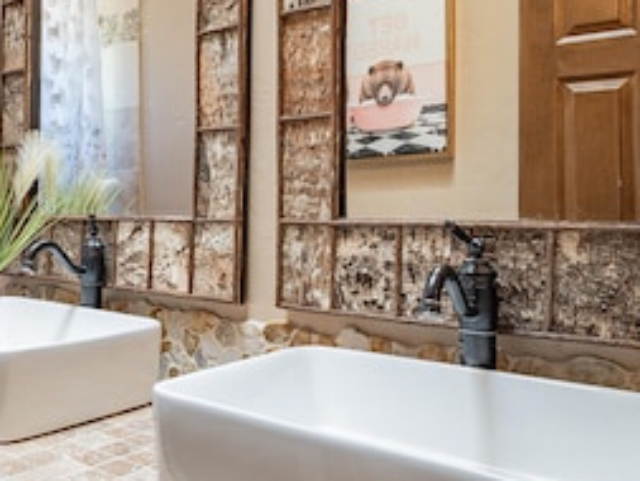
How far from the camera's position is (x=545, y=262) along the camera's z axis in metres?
1.00

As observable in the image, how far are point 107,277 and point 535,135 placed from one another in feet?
2.58

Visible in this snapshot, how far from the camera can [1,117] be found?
4.98 feet

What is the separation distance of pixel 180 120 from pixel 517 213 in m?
0.59

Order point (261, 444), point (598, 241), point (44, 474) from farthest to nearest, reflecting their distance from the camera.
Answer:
point (598, 241) → point (44, 474) → point (261, 444)

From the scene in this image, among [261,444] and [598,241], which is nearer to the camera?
[261,444]

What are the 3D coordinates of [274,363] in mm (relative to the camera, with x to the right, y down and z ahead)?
(-69, 160, 958)

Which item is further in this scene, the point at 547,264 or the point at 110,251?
the point at 110,251

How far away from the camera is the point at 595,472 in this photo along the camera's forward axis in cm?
87

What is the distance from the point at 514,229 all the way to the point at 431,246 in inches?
4.2

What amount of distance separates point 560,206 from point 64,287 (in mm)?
949

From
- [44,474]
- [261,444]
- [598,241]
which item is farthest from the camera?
[598,241]

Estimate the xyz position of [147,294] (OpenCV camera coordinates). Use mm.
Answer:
(-331, 104, 1322)

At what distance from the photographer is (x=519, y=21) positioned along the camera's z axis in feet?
3.42

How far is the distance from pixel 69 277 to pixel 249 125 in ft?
1.74

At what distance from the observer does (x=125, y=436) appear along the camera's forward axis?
969mm

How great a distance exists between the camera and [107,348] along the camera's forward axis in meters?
1.03

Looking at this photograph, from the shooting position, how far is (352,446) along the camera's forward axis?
24.5 inches

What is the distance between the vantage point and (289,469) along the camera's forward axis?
2.12 ft

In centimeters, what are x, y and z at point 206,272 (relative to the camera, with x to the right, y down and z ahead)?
(-21, 6, 124)

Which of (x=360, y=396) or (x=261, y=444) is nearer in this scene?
(x=261, y=444)

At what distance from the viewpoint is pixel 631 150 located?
971 mm

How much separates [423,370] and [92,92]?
855mm
